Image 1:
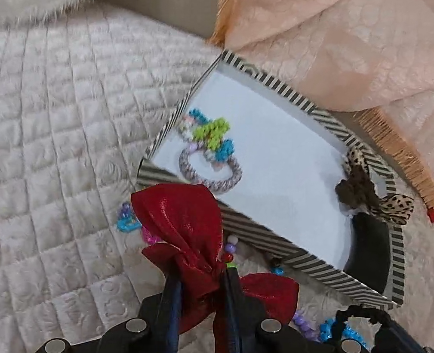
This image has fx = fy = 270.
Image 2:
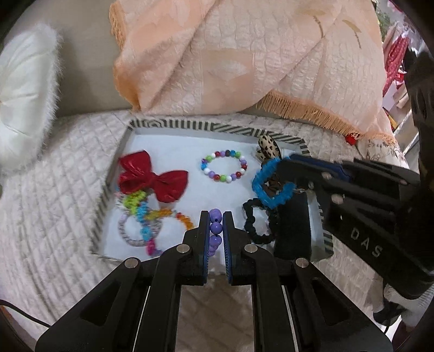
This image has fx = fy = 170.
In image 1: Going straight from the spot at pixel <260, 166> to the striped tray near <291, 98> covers 0.134 m.
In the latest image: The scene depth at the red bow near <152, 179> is 0.219 m.
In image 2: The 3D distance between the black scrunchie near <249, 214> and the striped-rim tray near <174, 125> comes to 0.190 m.
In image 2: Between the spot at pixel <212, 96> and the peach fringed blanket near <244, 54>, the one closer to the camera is the peach fringed blanket near <244, 54>.
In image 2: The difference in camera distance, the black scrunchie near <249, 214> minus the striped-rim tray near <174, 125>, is -0.052 m.
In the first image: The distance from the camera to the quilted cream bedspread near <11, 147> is 0.186 m.
